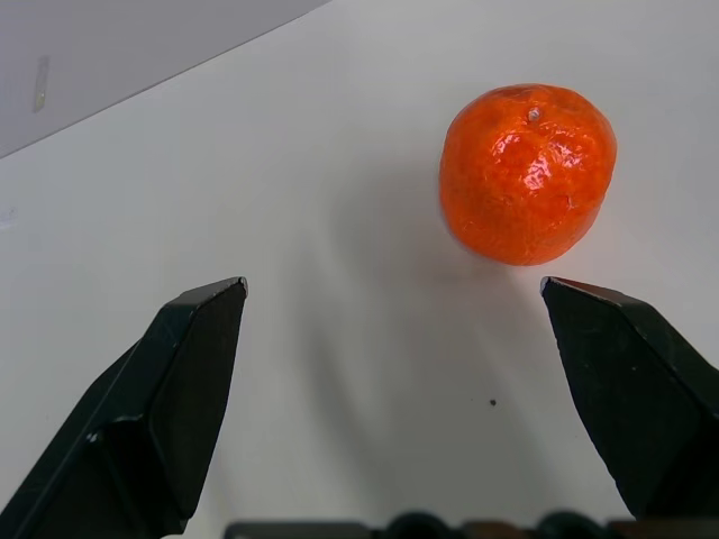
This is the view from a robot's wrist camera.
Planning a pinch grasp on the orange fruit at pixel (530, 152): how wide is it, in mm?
It's about 60 mm across.
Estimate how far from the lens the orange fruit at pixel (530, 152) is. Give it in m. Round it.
It's roughly 0.15 m from the lens.
